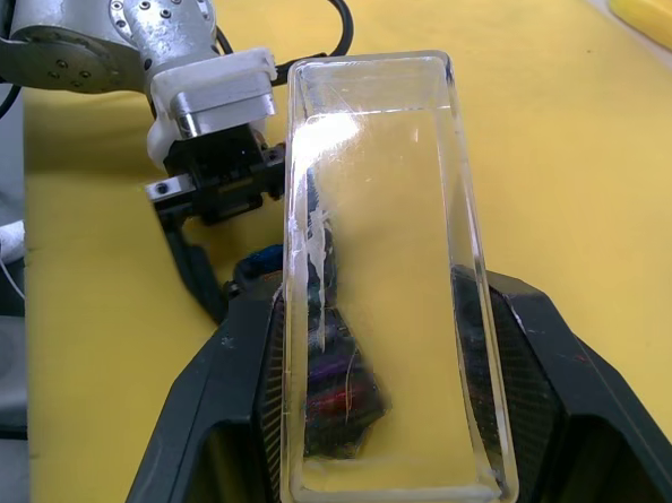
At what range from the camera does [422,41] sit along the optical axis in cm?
38.5

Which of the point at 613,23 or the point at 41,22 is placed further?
the point at 613,23

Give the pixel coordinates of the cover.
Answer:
[382, 269]

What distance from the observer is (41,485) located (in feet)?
0.589

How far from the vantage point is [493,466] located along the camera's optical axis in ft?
0.228

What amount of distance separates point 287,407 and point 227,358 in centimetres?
1.5

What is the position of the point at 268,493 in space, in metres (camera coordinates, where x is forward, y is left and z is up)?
(0.067, 0.010, -0.036)

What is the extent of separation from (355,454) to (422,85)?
0.247 feet

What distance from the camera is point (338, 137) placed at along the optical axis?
0.325 ft

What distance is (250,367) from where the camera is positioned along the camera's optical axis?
6.6 cm

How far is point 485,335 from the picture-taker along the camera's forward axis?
77mm

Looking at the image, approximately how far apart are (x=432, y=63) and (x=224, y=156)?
0.136m

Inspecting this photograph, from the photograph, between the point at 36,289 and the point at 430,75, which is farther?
the point at 36,289

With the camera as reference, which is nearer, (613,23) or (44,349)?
(44,349)

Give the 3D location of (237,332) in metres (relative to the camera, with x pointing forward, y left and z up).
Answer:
(0.073, 0.016, -0.013)

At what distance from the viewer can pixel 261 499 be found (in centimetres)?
6.7

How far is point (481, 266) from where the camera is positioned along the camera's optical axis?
8.3 cm

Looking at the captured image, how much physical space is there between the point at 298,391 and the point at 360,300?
0.020 m
